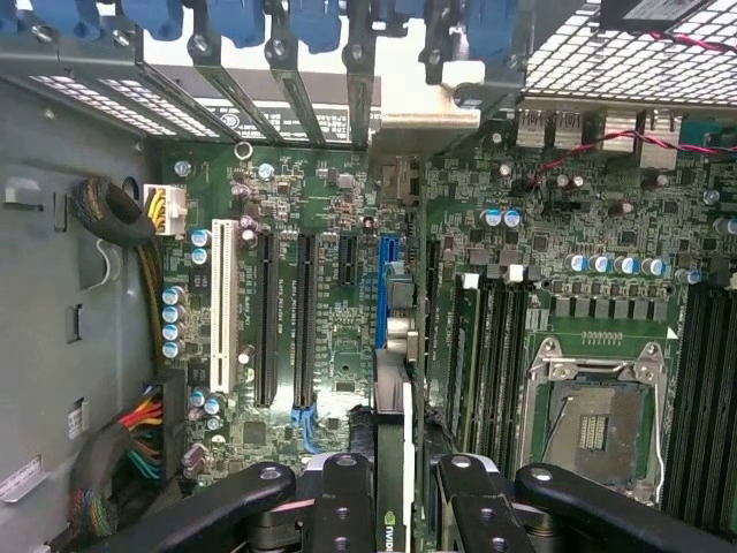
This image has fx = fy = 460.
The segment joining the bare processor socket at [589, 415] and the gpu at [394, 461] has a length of 0.163 m.
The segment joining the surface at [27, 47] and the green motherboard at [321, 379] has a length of 0.177 m.
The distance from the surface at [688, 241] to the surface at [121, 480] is 0.298 m.
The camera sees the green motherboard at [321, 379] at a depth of 0.238 m.
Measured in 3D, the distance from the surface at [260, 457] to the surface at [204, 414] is 0.038 m.
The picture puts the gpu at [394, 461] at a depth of 0.125 m.
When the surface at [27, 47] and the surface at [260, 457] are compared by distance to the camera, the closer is the surface at [27, 47].
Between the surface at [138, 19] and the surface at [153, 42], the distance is 0.011 m.
